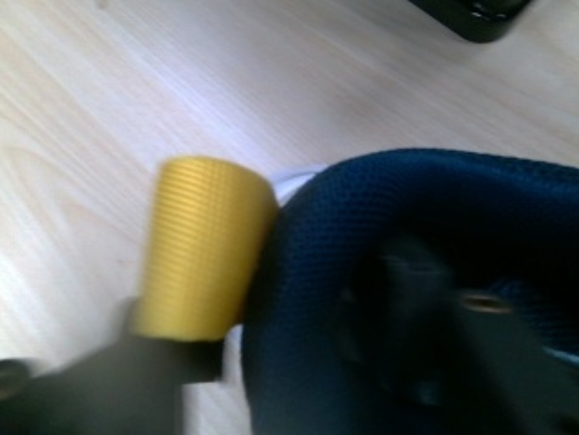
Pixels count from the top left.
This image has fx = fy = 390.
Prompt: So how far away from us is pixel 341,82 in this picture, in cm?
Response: Looks like 16.5 centimetres.

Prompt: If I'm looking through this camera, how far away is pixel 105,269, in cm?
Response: Around 16.3 centimetres.

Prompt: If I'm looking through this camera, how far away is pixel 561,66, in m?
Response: About 0.158 metres.

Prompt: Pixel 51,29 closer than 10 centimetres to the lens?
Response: no

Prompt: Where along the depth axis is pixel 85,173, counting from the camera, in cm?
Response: Somewhere near 17.0 centimetres.

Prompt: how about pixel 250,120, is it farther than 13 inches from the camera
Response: no

